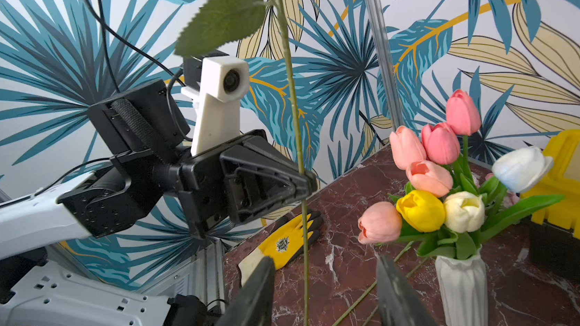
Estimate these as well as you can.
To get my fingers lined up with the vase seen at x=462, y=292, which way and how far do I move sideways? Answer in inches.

7.0 inches right.

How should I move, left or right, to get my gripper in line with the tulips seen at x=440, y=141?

Right.

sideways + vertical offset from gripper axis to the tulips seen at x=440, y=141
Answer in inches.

4.8 inches right, then 1.1 inches down.

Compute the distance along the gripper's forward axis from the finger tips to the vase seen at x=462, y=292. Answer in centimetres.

12.3 centimetres.

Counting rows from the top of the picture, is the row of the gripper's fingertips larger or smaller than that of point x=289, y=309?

Smaller.

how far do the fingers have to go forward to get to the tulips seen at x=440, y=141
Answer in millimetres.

156 millimetres.

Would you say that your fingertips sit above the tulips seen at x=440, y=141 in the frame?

No.

